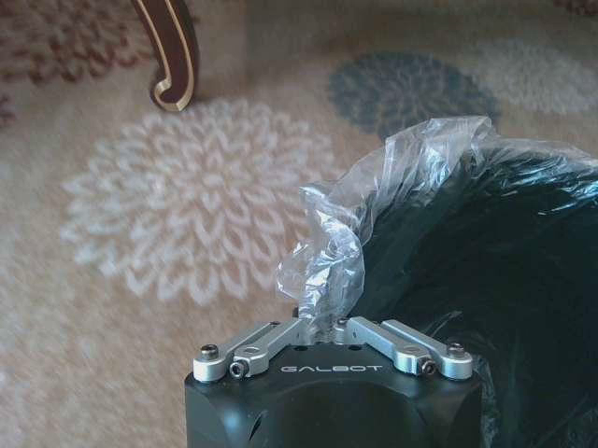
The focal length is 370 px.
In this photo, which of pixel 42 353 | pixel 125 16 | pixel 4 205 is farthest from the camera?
pixel 125 16

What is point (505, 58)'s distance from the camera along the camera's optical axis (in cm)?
92.3

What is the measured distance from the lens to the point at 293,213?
1.878 feet

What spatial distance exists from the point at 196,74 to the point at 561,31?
1040 millimetres

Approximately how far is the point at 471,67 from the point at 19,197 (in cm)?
96.4

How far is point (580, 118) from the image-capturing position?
783 mm

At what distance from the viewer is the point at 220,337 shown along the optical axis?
0.446 metres

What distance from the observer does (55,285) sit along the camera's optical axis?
1.549ft

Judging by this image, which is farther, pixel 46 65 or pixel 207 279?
pixel 46 65

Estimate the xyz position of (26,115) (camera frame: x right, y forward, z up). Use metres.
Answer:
(-0.503, 0.671, 0.210)

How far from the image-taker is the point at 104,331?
440 millimetres

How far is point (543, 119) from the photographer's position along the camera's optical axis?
2.532 ft

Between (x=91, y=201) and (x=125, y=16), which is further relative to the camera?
(x=125, y=16)

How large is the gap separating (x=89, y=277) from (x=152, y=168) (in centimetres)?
21.2

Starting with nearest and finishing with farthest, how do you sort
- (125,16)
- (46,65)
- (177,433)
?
(177,433), (46,65), (125,16)

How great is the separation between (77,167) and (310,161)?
388 mm

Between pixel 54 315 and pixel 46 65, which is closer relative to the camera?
pixel 54 315

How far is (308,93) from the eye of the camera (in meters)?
0.771

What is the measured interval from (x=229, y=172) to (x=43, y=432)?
41.5cm

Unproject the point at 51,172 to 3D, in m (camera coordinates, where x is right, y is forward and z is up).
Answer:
(-0.402, 0.591, 0.093)

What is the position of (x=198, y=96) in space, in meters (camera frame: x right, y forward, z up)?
(-0.206, 0.741, 0.268)

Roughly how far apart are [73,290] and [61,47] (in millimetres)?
648

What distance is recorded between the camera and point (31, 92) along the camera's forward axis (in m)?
0.712
